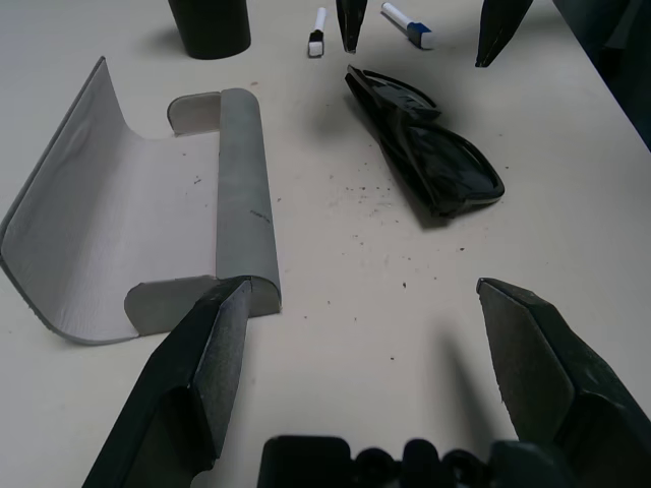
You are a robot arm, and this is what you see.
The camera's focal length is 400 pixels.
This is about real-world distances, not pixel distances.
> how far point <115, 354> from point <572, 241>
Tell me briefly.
191 millimetres
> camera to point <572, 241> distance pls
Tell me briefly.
Somewhere near 170 millimetres.
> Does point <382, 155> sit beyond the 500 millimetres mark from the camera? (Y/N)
N
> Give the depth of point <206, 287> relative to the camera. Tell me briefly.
Somewhere near 143 millimetres.
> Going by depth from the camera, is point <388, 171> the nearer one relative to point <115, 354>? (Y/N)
N
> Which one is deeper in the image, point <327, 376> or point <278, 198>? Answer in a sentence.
The farther one is point <278, 198>.
